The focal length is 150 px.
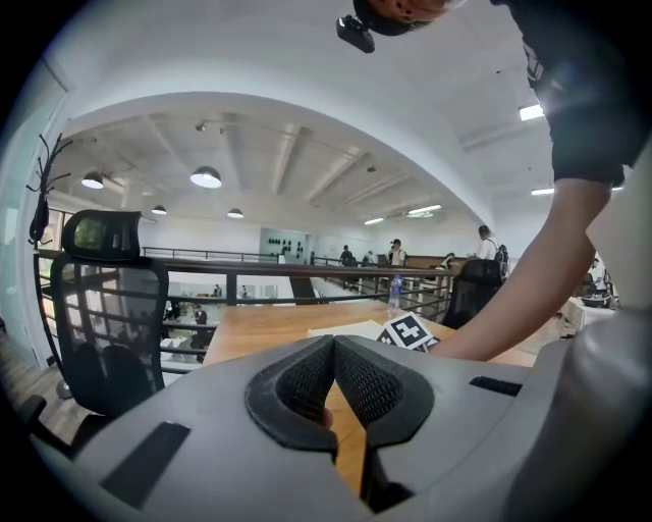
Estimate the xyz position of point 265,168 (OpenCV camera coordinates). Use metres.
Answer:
(-2.021, -2.850, 4.250)

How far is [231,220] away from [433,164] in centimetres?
615.2

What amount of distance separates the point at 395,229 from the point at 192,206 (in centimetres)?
773.5

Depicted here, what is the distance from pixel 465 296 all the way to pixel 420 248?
4683mm

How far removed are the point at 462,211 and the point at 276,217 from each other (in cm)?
572.3

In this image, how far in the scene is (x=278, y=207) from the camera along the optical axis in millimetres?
5673

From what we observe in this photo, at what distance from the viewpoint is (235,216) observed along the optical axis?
15.292 feet

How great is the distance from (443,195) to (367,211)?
4.09 m

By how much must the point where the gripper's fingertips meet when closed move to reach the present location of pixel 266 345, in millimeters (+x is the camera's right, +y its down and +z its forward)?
(-211, 227, 328)

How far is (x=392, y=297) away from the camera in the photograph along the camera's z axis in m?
0.87

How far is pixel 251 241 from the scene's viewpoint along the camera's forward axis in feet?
17.99

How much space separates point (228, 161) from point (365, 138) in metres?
4.26

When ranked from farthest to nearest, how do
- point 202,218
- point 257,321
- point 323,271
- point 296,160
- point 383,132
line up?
point 202,218 → point 296,160 → point 383,132 → point 323,271 → point 257,321

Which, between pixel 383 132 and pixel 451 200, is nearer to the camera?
pixel 383 132

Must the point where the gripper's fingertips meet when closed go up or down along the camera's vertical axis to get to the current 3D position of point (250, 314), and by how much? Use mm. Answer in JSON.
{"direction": "down", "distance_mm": 210}

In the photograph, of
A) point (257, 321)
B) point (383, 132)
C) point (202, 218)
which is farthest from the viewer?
point (202, 218)

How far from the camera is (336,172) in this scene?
398.3 centimetres

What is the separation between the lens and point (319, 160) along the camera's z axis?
385.9 cm

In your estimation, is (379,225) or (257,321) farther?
(379,225)

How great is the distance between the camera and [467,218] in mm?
3986

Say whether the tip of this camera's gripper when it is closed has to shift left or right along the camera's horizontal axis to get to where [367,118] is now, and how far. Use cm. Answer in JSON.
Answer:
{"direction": "right", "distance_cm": 35.3}

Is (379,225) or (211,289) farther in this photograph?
(379,225)

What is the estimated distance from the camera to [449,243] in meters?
4.37

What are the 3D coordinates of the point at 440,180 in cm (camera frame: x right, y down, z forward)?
(147.1, -102.7, 163.8)

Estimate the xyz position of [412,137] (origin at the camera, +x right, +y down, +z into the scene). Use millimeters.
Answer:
(1005, -1477, 1438)

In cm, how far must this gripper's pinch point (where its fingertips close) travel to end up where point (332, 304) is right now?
87.9

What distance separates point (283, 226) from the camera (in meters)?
5.80
